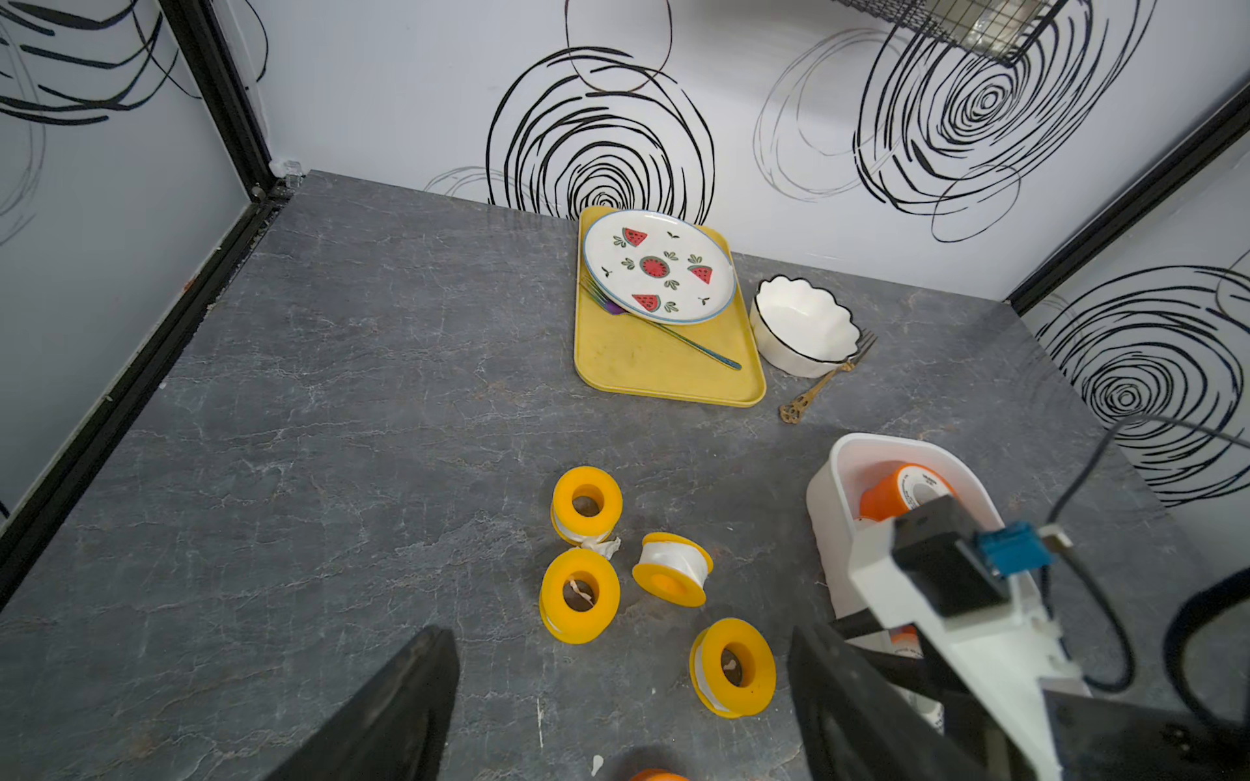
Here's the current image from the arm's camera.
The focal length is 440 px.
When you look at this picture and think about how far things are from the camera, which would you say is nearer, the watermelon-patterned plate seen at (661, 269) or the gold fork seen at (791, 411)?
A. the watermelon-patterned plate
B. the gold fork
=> B
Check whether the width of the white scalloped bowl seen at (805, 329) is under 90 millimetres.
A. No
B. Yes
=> A
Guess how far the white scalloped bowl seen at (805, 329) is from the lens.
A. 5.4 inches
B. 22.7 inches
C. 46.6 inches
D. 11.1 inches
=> B
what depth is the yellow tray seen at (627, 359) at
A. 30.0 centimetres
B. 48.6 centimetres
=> B
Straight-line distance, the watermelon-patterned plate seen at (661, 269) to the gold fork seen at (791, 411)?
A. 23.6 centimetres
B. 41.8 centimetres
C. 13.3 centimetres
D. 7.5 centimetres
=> A
